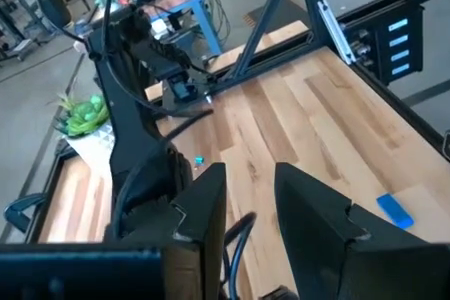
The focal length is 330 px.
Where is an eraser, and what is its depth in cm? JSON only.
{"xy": [402, 215], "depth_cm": 41.8}
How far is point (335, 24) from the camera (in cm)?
70.5
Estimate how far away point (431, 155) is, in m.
0.465
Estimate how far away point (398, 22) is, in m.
0.766
